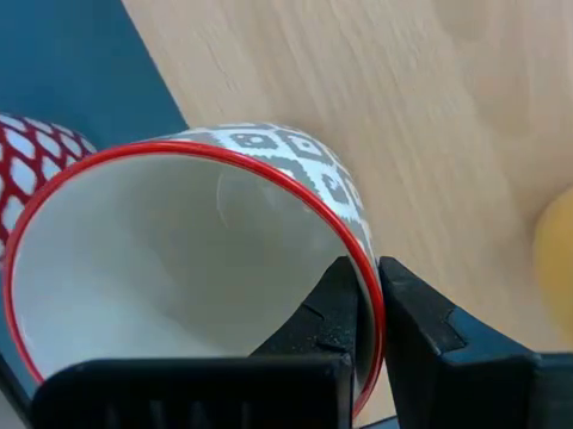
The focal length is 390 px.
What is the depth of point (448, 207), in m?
0.186
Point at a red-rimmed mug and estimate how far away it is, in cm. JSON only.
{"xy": [198, 216], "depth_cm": 13.7}
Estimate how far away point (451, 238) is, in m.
0.190
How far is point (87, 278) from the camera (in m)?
0.108
